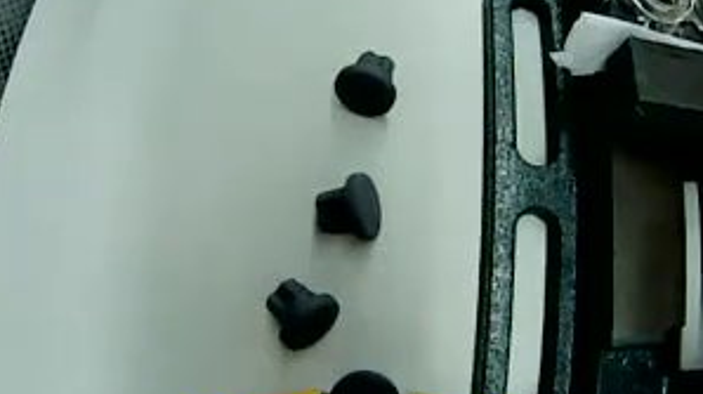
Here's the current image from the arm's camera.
If the image were rotated 180 degrees, which side would the vise be on, right or left?
=> Left.
If a pointer landed on the loose stoppers when it was meant for the vise, which direction would correct it, right or left?
=> Right.
